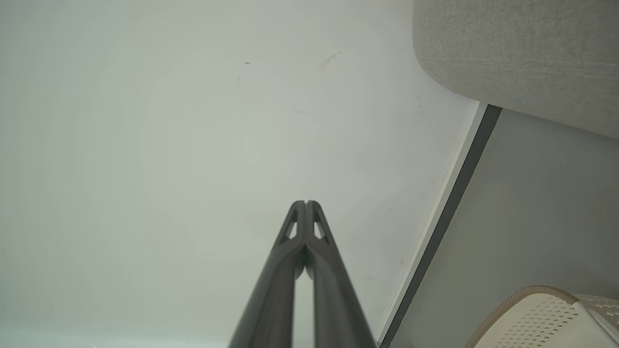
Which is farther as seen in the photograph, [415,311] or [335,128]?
[415,311]

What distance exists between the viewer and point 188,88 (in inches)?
19.38

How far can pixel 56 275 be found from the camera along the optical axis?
70.6 centimetres

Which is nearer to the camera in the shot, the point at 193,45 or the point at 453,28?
the point at 453,28

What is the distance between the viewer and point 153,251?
2.254 ft

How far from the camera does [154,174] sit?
22.71 inches

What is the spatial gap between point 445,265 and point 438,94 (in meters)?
0.51

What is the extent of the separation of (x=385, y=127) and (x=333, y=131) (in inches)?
4.81

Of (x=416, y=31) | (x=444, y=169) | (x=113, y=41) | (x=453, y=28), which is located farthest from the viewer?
(x=444, y=169)

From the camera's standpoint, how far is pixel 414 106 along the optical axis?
0.53 meters

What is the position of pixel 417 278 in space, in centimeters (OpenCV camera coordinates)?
(36.2, 29.2, 77.5)

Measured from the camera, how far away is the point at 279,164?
580mm

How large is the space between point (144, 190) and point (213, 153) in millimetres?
217

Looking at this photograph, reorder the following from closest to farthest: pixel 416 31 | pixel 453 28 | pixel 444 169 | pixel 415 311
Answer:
1. pixel 453 28
2. pixel 416 31
3. pixel 444 169
4. pixel 415 311

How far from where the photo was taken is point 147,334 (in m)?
0.88

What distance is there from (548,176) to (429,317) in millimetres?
562

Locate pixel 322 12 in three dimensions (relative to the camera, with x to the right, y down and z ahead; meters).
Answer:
(0.024, -0.345, 0.440)

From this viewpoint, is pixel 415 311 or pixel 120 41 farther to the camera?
pixel 415 311

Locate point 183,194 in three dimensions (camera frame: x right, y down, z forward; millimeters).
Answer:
(-331, 7, 607)

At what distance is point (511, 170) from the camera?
521 millimetres

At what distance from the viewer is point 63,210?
0.60 metres

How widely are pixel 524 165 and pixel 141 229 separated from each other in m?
0.97

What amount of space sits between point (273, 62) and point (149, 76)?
0.864 ft
